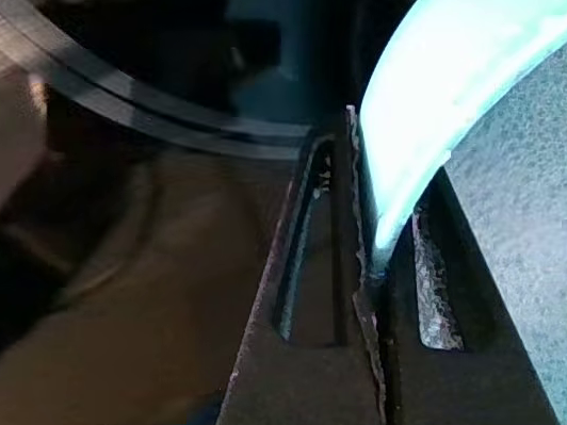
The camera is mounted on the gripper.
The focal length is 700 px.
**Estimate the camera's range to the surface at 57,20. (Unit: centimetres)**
14.8 centimetres.

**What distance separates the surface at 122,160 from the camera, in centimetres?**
16.5 centimetres.

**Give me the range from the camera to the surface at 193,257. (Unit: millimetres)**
182 millimetres.

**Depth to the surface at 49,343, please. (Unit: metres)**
0.182 metres.

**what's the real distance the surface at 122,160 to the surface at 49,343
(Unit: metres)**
0.054 metres.

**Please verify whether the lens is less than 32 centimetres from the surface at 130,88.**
Yes.

